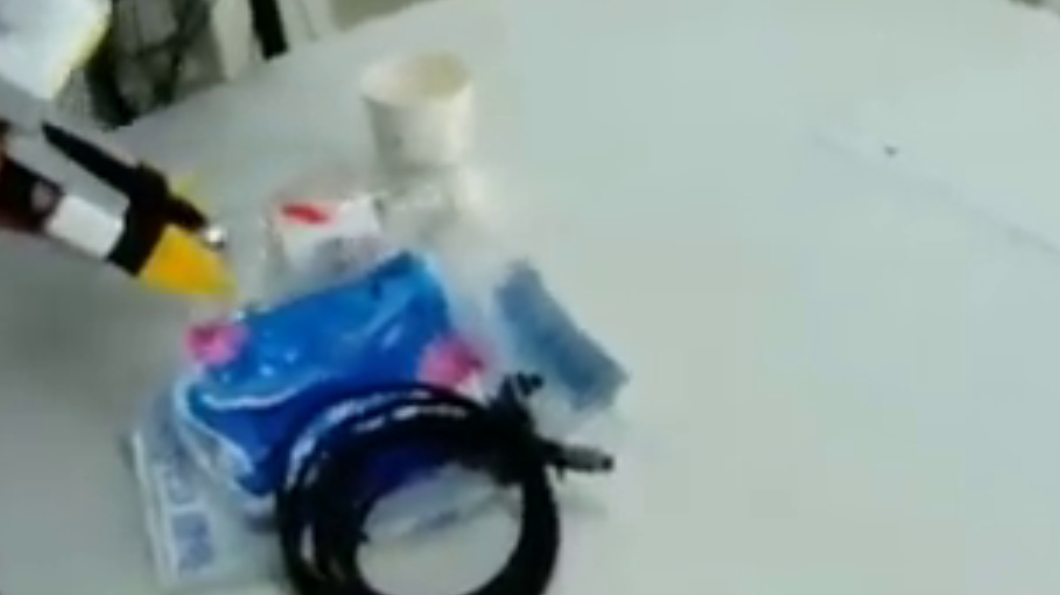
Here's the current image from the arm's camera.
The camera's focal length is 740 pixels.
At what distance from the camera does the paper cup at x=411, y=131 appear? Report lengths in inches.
around 16.0 inches
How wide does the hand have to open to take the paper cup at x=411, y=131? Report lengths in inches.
around 2.2 inches
